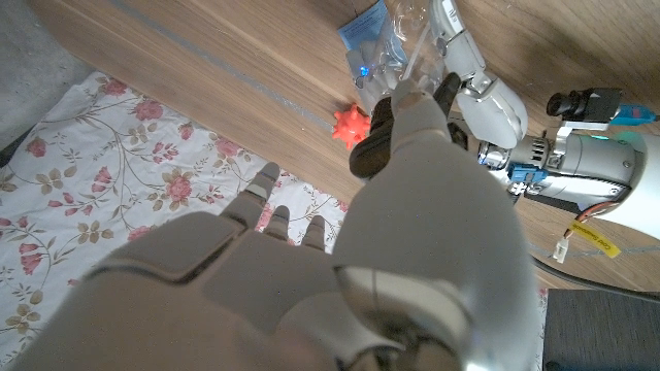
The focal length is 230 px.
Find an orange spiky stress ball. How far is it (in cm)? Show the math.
Pixel: (354, 123)
Opposite edges: (338, 137), (361, 114)
Size in the image = sqrt((361 - 338)^2 + (137 - 114)^2) = 33 px
Actual size: about 5.1 cm
Distance = focal length * actual size / size in the image = 230 * 5.1 / 33 = 35.5 cm
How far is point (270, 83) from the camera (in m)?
0.412
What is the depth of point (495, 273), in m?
0.048
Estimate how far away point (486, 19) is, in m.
0.237
